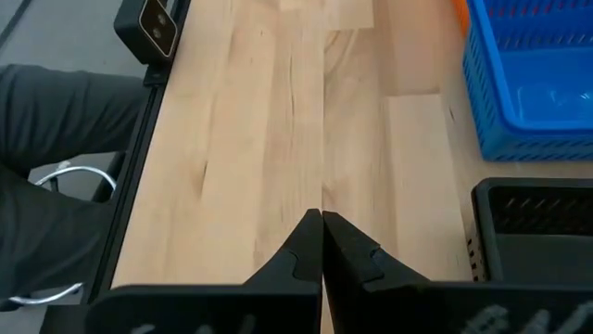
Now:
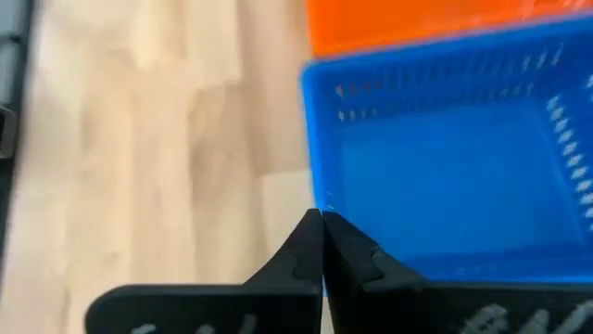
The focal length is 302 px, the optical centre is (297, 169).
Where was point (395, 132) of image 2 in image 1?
[512, 74]
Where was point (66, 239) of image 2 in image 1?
[207, 124]
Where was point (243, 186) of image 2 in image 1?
[371, 102]
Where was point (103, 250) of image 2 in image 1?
[239, 136]
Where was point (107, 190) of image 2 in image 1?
[247, 93]
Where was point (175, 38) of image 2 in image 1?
out of view
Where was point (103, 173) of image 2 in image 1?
[245, 81]
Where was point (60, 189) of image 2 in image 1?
[206, 88]
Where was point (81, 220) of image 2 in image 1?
[221, 112]
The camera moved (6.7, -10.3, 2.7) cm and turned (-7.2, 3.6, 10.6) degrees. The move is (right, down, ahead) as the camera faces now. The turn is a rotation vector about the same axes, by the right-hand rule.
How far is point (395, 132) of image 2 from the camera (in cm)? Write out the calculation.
In image 1: (512, 74)
Lens distortion: small
Without the rotation = (512, 74) rotated by (7.2, -3.6, -10.6) degrees = (471, -2)
Disparity in y = -2 - 132 = -134 px
Pixels from centre = -2 - 169 = -171 px
Depth = (focal length * move down - pixels from centre * move ahead) / disparity = (302 * (-10.3) - (-171) * 2.7) / (-134) = (-3110.6 - (-461.7)) / (-134) = -2648.9 / (-134) = 19.8 cm
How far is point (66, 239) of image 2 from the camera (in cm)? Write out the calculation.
In image 1: (207, 124)
Lens distortion: small
Without the rotation = (207, 124) rotated by (7.2, -3.6, -10.6) degrees = (173, 103)
Disparity in y = 103 - 239 = -136 px
Pixels from centre = 103 - 169 = -66 px
Depth = (focal length * move down - pixels from centre * move ahead) / disparity = (302 * (-10.3) - (-66) * 2.7) / (-136) = (-3110.6 - (-178.2)) / (-136) = -2932.4 / (-136) = 21.6 cm
